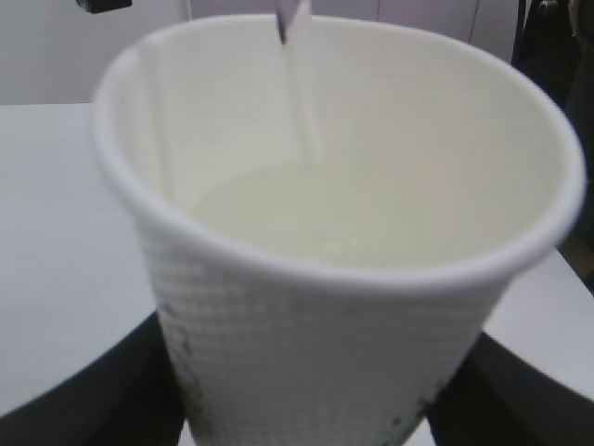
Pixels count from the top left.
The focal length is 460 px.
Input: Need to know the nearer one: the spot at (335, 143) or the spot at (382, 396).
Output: the spot at (382, 396)
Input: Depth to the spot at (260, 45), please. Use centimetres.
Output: 11.0 centimeters
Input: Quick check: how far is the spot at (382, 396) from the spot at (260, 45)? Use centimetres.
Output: 8.1 centimeters
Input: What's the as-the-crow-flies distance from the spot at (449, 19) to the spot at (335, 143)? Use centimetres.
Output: 116.3 centimeters
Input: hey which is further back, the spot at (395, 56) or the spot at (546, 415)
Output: the spot at (395, 56)
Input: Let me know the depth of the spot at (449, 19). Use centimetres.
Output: 113.6 centimeters
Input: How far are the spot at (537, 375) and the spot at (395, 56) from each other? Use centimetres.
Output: 7.5 centimeters
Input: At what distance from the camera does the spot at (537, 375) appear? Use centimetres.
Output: 8.0 centimeters
